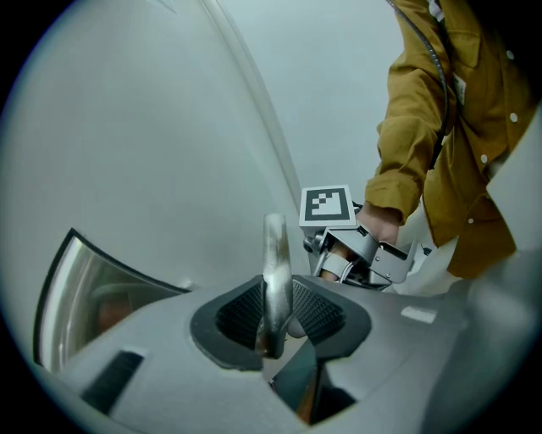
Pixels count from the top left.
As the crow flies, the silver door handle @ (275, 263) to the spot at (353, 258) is 0.082 metres.
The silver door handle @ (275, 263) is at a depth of 0.112 metres.
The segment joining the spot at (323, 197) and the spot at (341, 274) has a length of 0.088 metres.
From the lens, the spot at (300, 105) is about 0.550 metres away.
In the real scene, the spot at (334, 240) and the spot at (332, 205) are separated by 0.039 metres, point to point.
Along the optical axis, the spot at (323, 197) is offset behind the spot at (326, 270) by 0.033 metres.
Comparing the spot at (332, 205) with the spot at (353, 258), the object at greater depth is the spot at (332, 205).
